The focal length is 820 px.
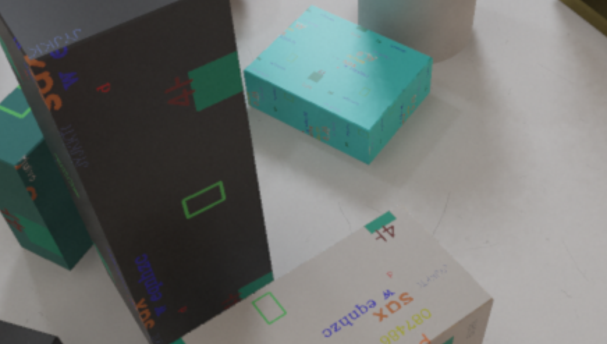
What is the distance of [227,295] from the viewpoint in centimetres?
39.8

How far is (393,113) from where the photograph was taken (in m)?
0.488

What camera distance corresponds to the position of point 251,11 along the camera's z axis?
23.11 inches

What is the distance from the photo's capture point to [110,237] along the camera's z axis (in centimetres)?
32.3

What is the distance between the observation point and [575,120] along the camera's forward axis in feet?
1.664
